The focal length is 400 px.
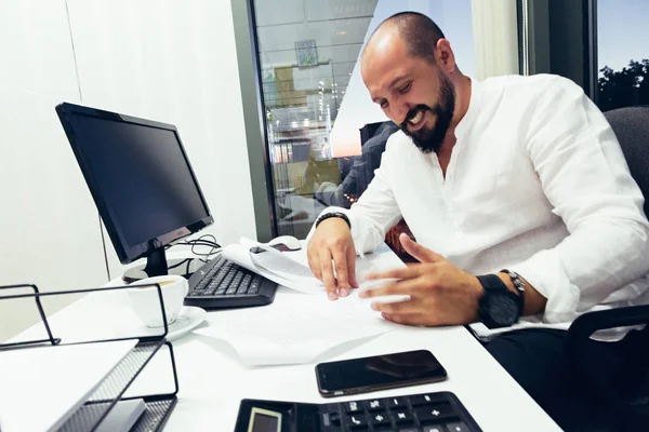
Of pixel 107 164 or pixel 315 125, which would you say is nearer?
pixel 107 164

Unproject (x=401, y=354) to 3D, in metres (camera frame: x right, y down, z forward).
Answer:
(0.10, 0.18, 0.54)

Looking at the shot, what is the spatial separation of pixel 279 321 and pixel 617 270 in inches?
25.2

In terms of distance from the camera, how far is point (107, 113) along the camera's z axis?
91 centimetres

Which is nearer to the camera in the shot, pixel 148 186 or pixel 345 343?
pixel 345 343

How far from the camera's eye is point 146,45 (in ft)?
5.64

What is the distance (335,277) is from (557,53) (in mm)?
1616

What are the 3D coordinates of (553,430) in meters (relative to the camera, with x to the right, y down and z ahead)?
(0.22, 0.20, 0.39)

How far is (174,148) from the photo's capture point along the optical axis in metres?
1.28

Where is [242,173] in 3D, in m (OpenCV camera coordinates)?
(-0.37, -0.19, 1.81)

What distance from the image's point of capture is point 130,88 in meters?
1.73

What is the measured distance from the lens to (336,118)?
200 cm

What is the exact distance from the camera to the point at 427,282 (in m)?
0.67

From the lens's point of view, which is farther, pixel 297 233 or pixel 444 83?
pixel 297 233

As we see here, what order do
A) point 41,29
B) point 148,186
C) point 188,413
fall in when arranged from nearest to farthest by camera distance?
1. point 188,413
2. point 148,186
3. point 41,29

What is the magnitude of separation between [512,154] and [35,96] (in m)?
1.86

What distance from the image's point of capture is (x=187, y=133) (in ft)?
5.80

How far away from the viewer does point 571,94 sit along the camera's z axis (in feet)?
3.30

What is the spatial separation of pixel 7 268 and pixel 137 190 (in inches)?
50.5

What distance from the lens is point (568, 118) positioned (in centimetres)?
95

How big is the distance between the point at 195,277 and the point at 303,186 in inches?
42.4

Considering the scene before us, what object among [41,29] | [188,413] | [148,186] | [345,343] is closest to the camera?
[188,413]

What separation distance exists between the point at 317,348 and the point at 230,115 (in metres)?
1.42
